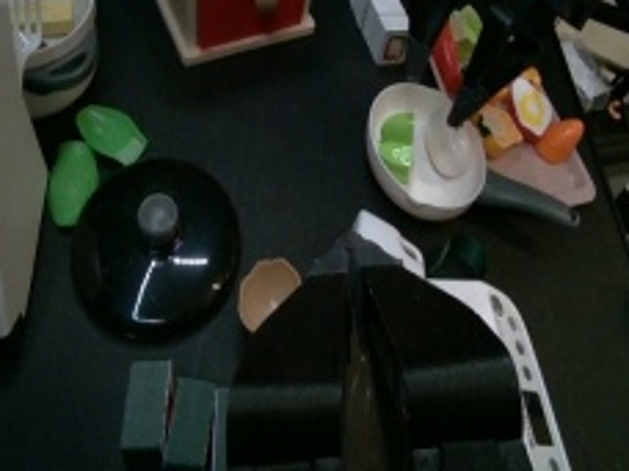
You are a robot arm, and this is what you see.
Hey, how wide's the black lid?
10.1 cm.
